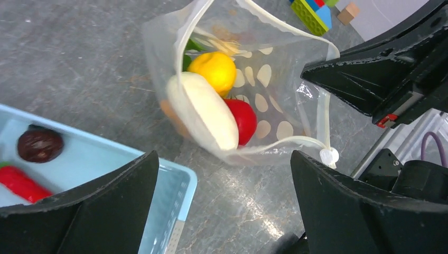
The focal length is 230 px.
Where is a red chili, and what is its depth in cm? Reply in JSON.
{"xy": [16, 181], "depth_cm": 29.8}
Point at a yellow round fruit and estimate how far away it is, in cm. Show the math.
Location: (213, 64)
Edges: (198, 56), (233, 83)
Span in the image = √((233 − 198)² + (83 − 56)²) = 44 px
Physical span ≈ 6.4 cm
Depth = focal length × physical span / span in the image = 230 × 6.4 / 44 = 33.5 cm
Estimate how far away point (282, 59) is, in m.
0.265
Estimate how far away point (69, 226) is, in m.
0.065
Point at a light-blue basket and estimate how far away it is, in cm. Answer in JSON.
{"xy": [92, 156], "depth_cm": 34.7}
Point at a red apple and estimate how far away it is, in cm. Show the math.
Location: (243, 113)
Edges: (237, 99), (250, 139)
Span in the image = √((250 − 237)² + (139 − 99)²) = 42 px
Physical span ≈ 5.8 cm
Depth = focal length × physical span / span in the image = 230 × 5.8 / 42 = 31.8 cm
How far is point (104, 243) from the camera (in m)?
0.083
